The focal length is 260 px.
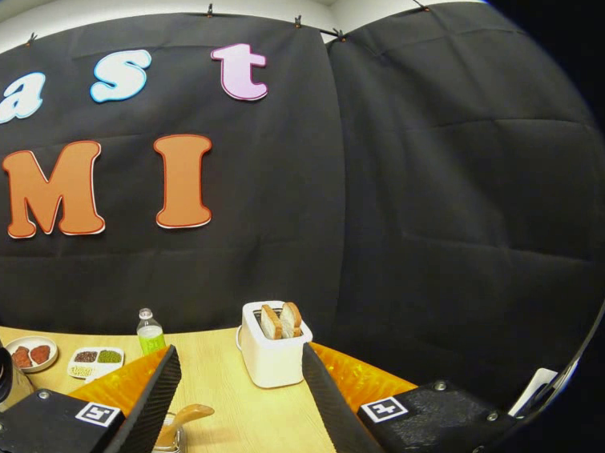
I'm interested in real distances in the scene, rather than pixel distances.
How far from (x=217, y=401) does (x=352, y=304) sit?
0.586 metres

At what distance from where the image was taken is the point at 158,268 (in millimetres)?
649

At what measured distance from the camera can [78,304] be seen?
1.734 ft

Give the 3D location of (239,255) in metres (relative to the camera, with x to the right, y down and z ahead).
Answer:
(-0.190, 0.101, 0.756)

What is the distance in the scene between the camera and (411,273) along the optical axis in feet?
2.304

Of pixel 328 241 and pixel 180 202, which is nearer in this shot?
pixel 180 202

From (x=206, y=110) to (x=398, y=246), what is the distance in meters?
0.738

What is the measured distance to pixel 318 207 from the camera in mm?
861

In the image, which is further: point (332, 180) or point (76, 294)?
point (332, 180)

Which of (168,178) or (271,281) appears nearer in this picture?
(168,178)

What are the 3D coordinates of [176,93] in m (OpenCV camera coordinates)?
(-0.348, -0.471, 0.614)

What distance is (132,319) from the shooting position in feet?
2.035

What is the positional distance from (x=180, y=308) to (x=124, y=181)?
474mm

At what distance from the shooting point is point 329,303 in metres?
0.929

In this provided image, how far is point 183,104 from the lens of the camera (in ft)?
2.057

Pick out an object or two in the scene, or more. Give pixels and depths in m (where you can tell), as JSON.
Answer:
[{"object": "white toaster", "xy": [273, 345], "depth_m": 0.437}, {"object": "wooden spoon", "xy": [191, 414], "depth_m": 0.234}, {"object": "green bottle", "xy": [151, 333], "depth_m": 0.448}, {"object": "small plate", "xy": [32, 353]}, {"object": "metal chopstick holder", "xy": [172, 450]}, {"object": "wooden table", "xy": [243, 437]}]

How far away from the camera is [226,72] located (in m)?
0.676

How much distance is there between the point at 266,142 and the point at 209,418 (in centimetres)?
83.9
